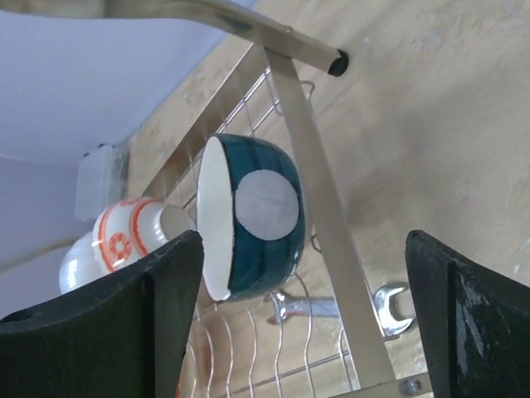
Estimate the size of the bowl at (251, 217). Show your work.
Physical span ~ 9.6 cm
Opposite edges: (241, 136), (260, 295)
Span in pixels = sqrt((260 - 241)**2 + (295 - 136)**2) = 160 px
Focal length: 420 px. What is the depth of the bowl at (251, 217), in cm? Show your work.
Depth = focal length * physical span / span in pixels = 420 * 9.6 / 160 = 25.2 cm
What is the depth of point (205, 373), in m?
0.491
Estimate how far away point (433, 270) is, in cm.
11.7
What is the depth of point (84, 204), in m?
0.862
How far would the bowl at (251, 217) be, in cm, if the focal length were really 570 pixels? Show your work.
Depth = focal length * physical span / span in pixels = 570 * 9.6 / 160 = 34.2 cm
